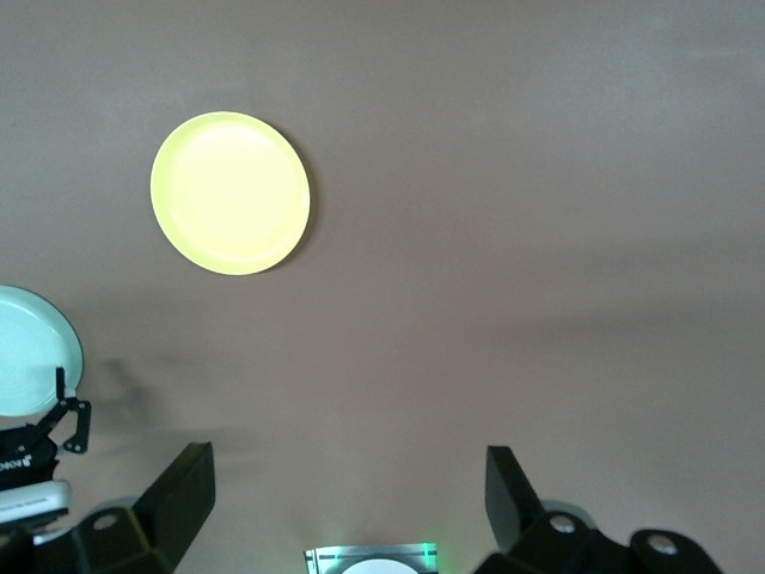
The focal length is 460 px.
My fingers reach the round bright yellow plastic plate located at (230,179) once I move 16.6 cm to the left, 14.2 cm up and 39.3 cm forward.
